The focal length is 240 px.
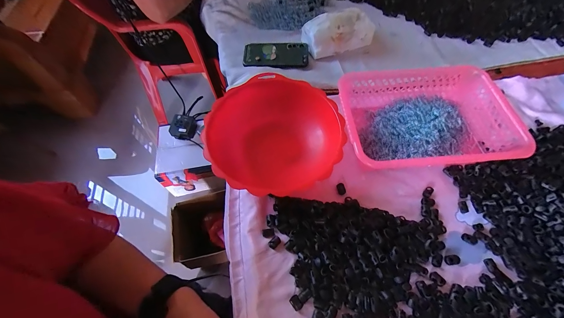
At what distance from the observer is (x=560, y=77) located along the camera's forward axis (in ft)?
1.876

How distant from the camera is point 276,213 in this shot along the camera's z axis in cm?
41.4

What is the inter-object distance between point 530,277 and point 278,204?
1.301ft

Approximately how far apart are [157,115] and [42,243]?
103.2cm

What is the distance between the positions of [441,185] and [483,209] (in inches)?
2.88

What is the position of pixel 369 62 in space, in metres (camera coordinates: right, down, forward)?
(0.224, -0.246, 0.614)

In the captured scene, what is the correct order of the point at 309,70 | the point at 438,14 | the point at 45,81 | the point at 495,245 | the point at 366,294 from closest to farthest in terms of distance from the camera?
the point at 366,294 < the point at 495,245 < the point at 309,70 < the point at 438,14 < the point at 45,81

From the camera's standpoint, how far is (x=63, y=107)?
41.26 inches

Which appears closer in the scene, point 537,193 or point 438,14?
point 537,193

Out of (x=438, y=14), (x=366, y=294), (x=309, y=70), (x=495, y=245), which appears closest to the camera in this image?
(x=366, y=294)

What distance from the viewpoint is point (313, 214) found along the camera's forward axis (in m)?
0.393

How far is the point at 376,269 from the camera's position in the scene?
0.360 meters

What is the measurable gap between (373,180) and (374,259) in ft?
0.483

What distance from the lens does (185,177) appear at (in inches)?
33.40

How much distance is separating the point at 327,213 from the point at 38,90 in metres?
1.249

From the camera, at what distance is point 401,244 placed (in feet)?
1.258

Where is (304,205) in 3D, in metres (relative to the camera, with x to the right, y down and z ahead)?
(0.039, 0.078, 0.407)

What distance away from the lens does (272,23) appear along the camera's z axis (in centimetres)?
66.9

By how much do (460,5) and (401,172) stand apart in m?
0.576

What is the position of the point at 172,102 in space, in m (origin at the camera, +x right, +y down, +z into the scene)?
(-0.518, -0.267, 1.139)

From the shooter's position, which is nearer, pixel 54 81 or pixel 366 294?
pixel 366 294

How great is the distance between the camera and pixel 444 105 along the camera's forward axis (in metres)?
0.494

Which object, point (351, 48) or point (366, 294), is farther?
point (351, 48)
